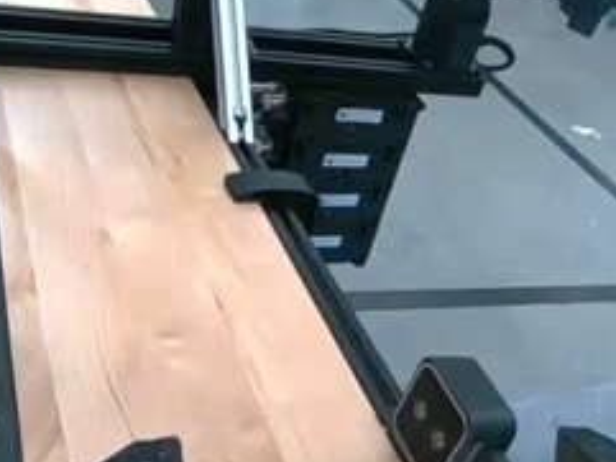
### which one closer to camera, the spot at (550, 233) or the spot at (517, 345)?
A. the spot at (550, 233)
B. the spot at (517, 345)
B. the spot at (517, 345)

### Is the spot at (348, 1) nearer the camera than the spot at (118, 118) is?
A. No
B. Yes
A. No

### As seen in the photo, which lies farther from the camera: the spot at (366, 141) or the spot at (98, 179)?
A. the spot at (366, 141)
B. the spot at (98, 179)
A. the spot at (366, 141)

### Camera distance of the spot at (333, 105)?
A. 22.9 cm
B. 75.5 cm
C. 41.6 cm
B. 75.5 cm

